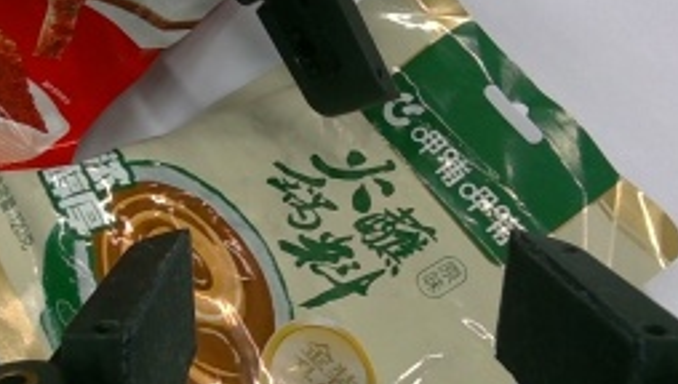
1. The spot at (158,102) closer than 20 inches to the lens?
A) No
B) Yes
B)
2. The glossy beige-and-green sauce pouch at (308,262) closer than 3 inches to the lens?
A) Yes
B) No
B)
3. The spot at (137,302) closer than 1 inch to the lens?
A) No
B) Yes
A)
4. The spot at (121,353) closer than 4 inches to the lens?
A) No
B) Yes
B)
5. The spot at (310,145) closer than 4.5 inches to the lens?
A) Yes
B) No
B)
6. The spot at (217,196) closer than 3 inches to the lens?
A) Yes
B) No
B)
